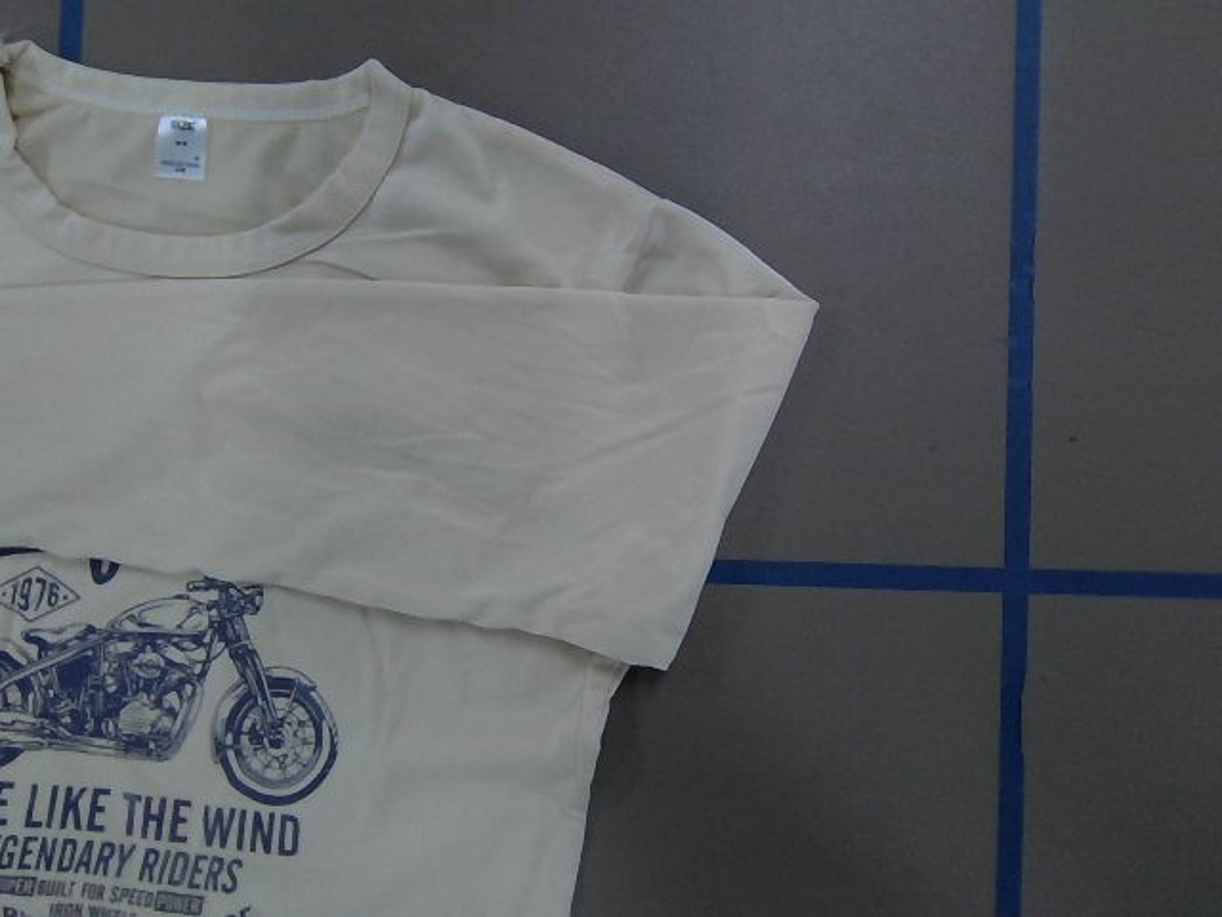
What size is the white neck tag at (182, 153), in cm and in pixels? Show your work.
Real span ≈ 2.7 cm
Endpoints: (182, 115), (182, 178)
Apparent span = 178 − 115 = 63 px
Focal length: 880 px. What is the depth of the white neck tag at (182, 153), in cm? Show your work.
Depth = focal length × real span ÷ apparent span = 880 × 2.7 ÷ 63 = 37.7 cm
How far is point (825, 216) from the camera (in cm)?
35.7
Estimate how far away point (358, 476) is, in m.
0.36
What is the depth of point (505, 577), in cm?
35.0
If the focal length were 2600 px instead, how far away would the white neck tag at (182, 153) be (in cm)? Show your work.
Depth = focal length × real span ÷ apparent span = 2600 × 2.7 ÷ 63 = 111.4 cm
